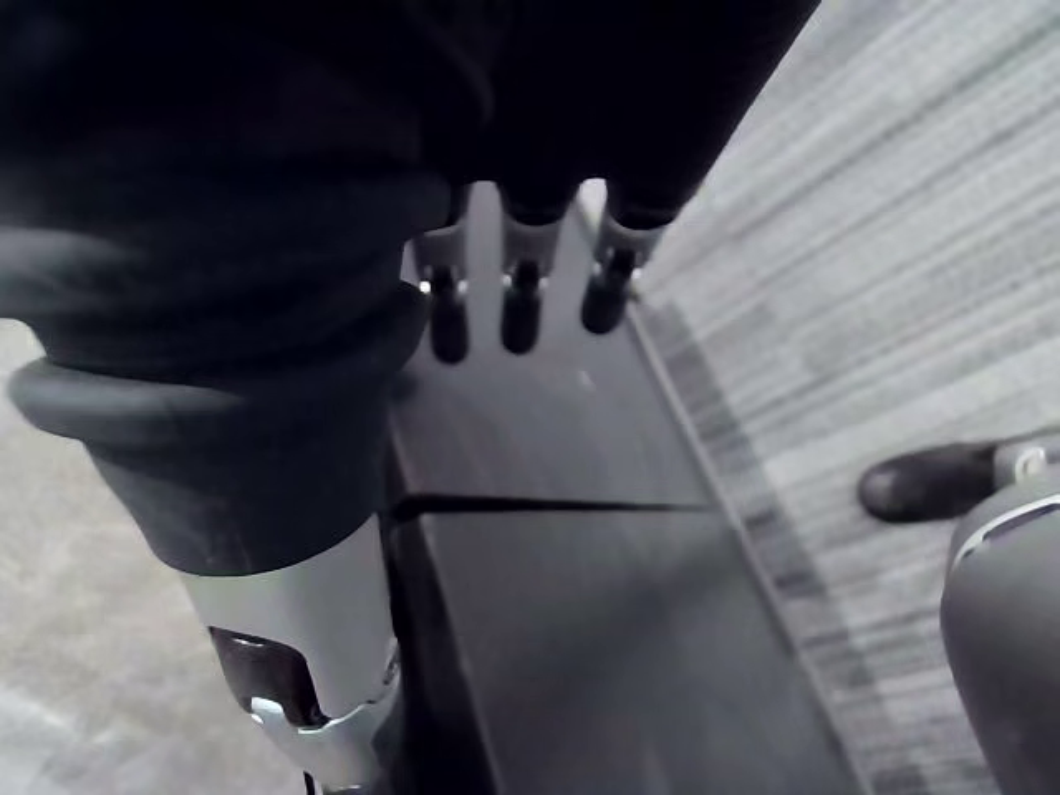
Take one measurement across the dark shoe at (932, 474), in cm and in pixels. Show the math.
Actual size ≈ 6.6 cm
Opposite edges: (930, 449), (937, 519)
Size in pixels = √((937 - 930)² + (519 - 449)²) = 70 px
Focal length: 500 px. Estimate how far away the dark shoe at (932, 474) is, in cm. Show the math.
Depth = focal length · actual size / size in pixels = 500 · 6.6 / 70 = 47.1 cm
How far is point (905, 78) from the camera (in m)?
0.516
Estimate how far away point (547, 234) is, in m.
0.104
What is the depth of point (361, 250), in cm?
5.1
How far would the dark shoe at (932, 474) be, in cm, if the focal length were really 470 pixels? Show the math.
Depth = focal length · actual size / size in pixels = 470 · 6.6 / 70 = 44.3 cm
